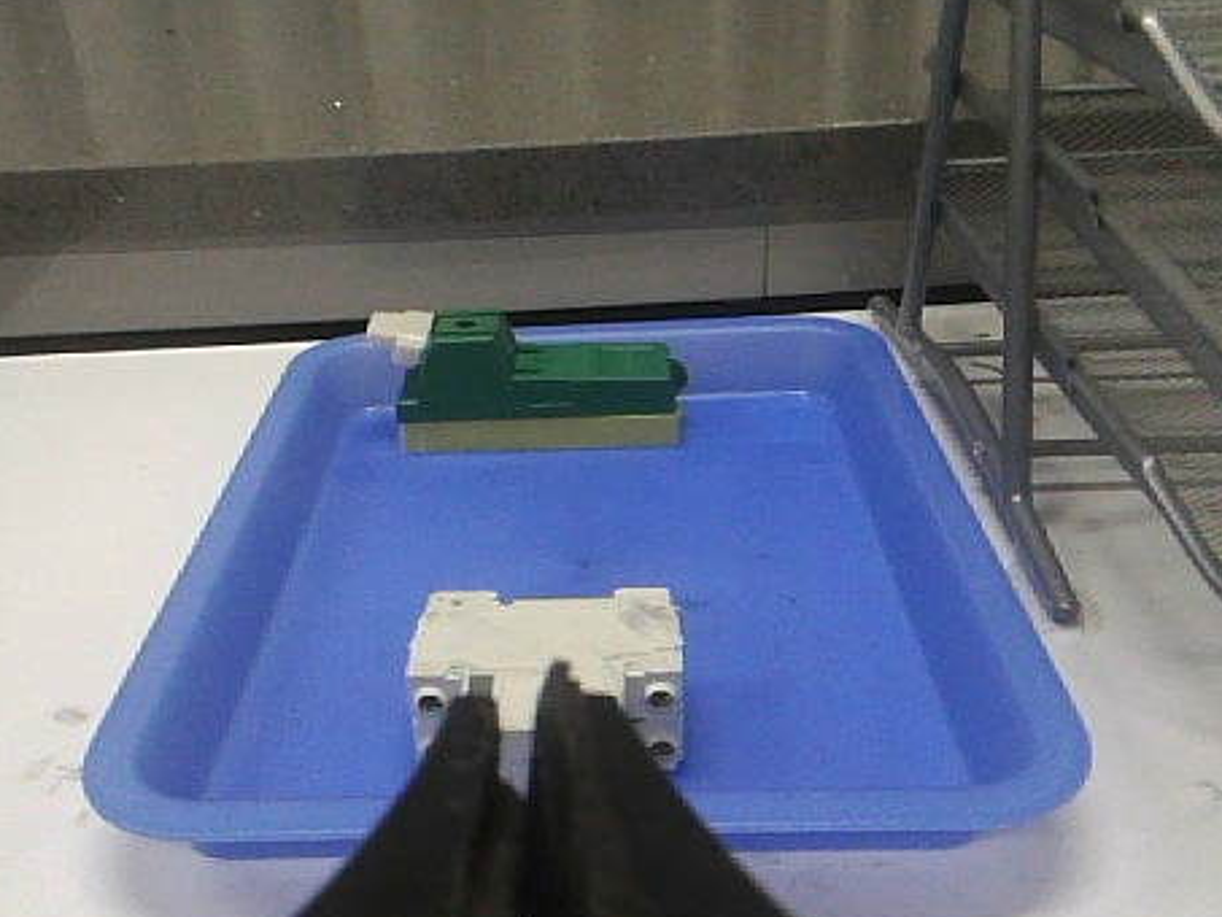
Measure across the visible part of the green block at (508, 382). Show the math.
Physical size ~ 11.8 cm
Edge pixels: (405, 382), (686, 382)
Apparent size = 686 - 405 = 281 px
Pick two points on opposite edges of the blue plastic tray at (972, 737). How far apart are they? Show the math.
Physical size ~ 25.8 cm
Edge pixels: (170, 594), (1009, 579)
Apparent size = sqrt((1009 - 170)**2 + (594 - 579)**2) = 839 px
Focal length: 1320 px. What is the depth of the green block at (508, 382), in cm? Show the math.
Depth = focal length * physical size / apparent size = 1320 * 11.8 / 281 = 55.4 cm
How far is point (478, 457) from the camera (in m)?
0.551
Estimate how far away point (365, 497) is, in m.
0.527
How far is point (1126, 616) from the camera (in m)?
0.433
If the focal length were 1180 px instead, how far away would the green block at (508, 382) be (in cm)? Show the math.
Depth = focal length * physical size / apparent size = 1180 * 11.8 / 281 = 49.6 cm
